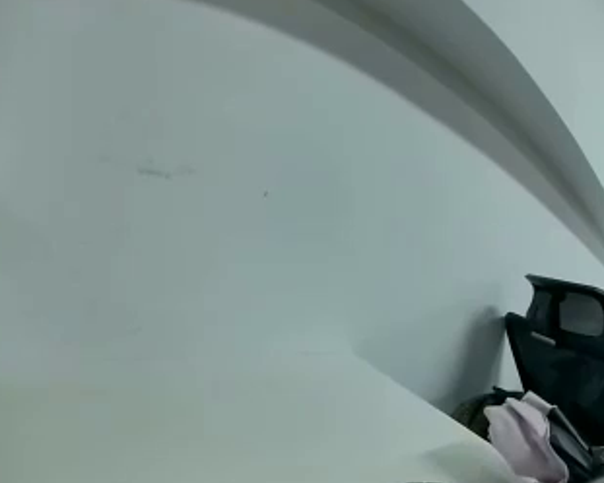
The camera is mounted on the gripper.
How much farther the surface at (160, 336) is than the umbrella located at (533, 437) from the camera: 31 centimetres.
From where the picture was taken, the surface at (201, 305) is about 50 centimetres away.
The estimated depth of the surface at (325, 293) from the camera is 58 centimetres.
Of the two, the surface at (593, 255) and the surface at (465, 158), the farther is the surface at (593, 255).
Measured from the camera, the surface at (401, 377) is 65 centimetres away.
